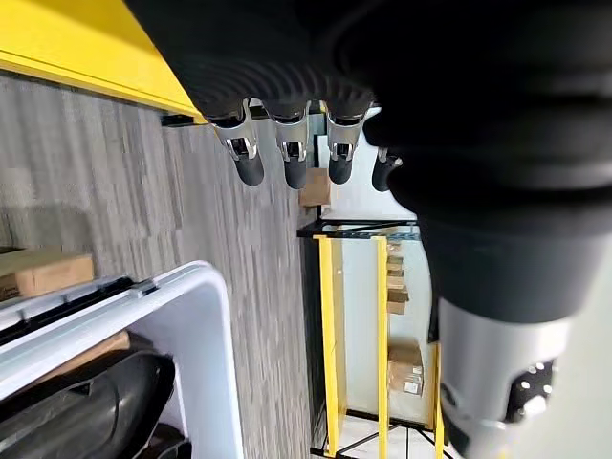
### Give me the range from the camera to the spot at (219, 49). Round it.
7 cm

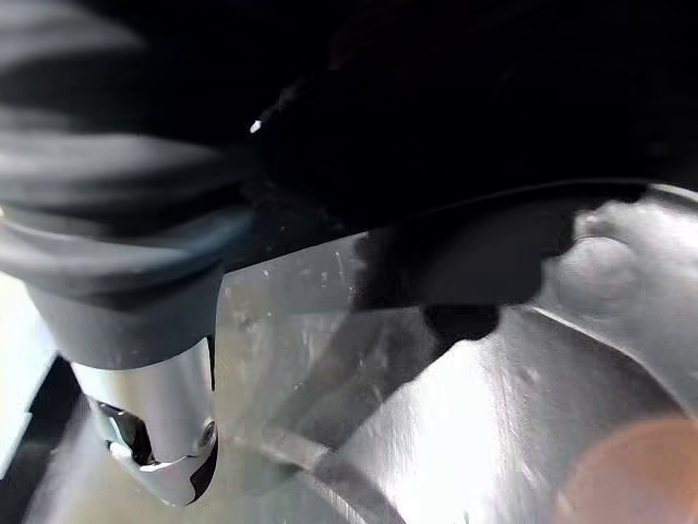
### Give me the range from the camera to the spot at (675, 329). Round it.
8 cm

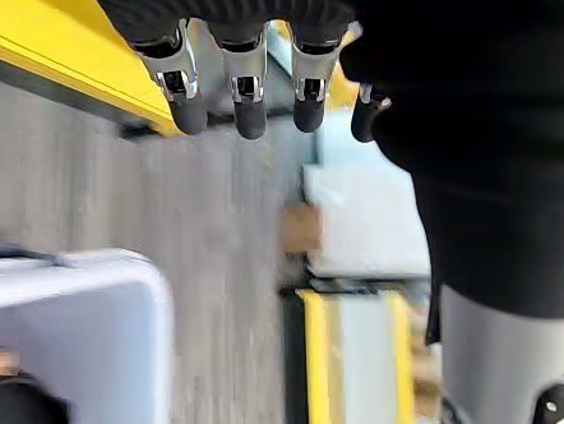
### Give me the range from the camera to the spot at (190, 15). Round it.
9 cm

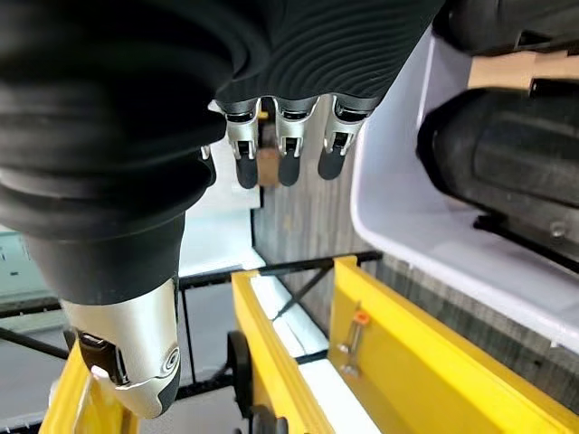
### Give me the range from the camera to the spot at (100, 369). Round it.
8 cm

